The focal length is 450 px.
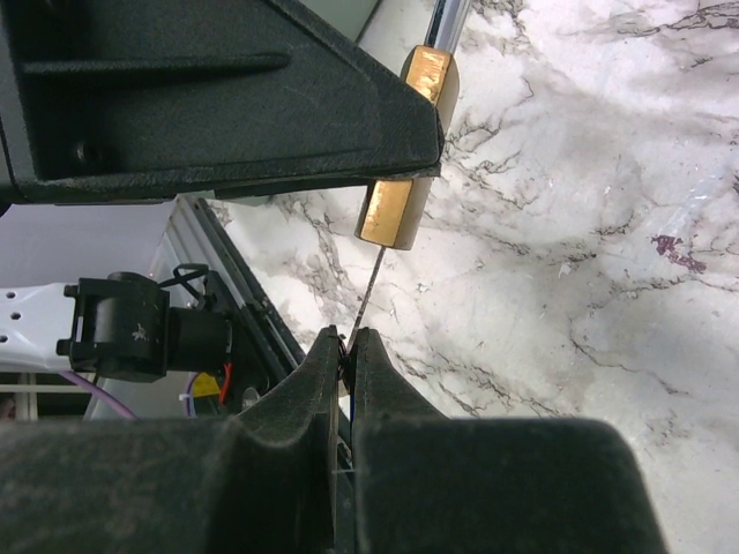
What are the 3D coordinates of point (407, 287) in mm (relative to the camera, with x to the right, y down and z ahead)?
(23, 5, 314)

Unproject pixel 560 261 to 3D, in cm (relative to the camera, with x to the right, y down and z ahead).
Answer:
(9.9, -1.0, 23.9)

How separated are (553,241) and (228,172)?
0.646 feet

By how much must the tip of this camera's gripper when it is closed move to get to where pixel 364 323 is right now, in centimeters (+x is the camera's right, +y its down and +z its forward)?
(-0.1, 1.3, 18.9)

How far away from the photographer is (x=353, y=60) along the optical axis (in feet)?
0.30

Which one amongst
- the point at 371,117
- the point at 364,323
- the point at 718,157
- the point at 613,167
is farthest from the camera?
the point at 364,323

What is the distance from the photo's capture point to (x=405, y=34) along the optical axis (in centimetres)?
36.0

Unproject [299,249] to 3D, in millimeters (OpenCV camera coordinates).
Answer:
(-68, -28, 418)

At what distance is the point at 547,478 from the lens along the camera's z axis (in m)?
0.03

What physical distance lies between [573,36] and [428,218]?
0.14m

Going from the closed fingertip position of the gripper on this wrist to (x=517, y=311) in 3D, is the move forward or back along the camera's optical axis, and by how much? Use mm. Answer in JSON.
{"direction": "forward", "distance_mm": 102}

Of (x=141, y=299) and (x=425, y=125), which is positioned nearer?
(x=425, y=125)

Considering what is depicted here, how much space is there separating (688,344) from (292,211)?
338 millimetres

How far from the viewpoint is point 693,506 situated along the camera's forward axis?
18.2cm

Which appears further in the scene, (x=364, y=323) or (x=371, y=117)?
(x=364, y=323)

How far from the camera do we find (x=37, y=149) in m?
0.08

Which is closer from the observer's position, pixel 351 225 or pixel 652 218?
pixel 652 218

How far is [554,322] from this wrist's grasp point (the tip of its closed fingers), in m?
0.13

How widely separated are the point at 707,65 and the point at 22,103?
25.8 centimetres

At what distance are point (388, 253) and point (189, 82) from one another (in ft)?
0.81

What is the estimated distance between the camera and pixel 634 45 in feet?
0.75

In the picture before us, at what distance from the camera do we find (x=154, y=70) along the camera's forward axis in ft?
0.29

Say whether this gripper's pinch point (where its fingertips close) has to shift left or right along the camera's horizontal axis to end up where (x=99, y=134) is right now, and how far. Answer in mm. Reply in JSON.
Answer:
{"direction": "left", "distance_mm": 50}

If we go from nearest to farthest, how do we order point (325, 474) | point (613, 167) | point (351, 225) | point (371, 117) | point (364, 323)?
point (325, 474) → point (371, 117) → point (613, 167) → point (364, 323) → point (351, 225)

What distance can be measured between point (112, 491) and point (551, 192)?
255 millimetres

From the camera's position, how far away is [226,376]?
45.5 cm

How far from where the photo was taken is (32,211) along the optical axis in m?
0.58
